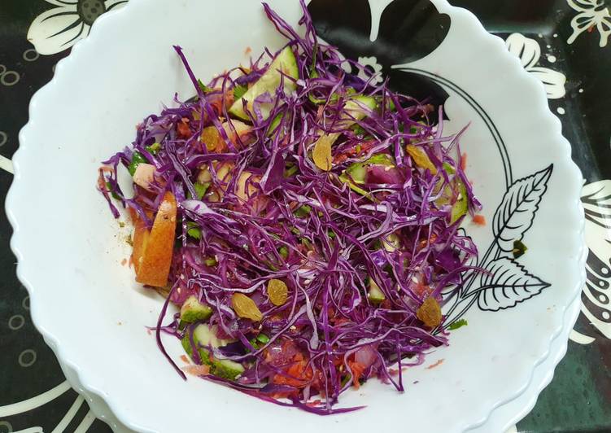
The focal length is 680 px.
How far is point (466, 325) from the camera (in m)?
0.24
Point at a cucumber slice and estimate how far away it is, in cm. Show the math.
Location: (269, 84)
Edges: (237, 116), (294, 58)
Apparent size = √((294 − 237)² + (116 − 58)²) = 81 px
Real size ≈ 3.2 cm
Distance from the camera = focal length × real size ÷ apparent size = 680 × 3.2 ÷ 81 = 26.9 cm
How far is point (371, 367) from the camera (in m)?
0.24
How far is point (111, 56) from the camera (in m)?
0.24
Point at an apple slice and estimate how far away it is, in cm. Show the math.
Location: (155, 245)
Edges: (146, 283), (168, 192)
Apparent size = √((168 − 146)² + (283 − 192)²) = 94 px
Real size ≈ 3.4 cm
Distance from the camera = focal length × real size ÷ apparent size = 680 × 3.4 ÷ 94 = 24.6 cm
